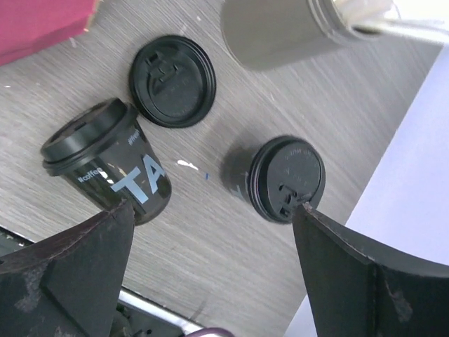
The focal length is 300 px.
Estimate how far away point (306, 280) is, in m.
0.128
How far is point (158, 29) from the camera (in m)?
0.319
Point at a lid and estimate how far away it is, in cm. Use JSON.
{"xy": [171, 73], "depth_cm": 30.6}
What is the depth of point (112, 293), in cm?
11.9
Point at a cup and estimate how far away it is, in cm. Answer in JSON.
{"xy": [97, 152], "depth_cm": 21.7}
